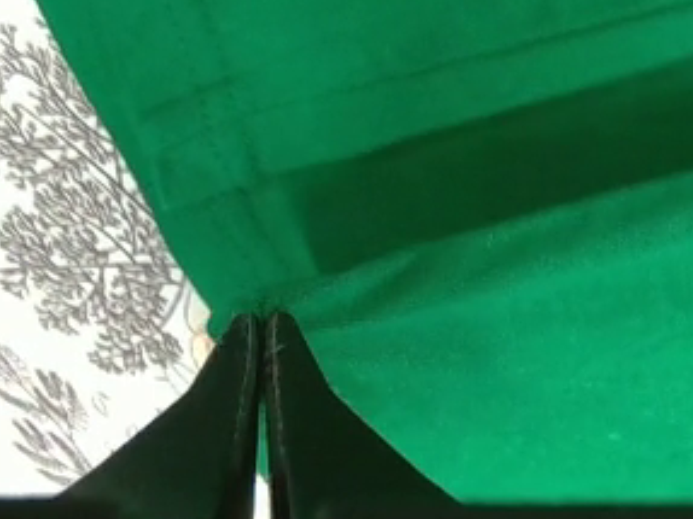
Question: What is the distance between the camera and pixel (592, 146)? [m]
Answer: 0.16 m

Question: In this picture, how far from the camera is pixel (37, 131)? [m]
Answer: 0.19 m

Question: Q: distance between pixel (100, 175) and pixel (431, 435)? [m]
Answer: 0.08 m

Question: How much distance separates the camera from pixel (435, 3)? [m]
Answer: 0.16 m

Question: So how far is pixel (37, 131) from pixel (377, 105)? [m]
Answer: 0.07 m

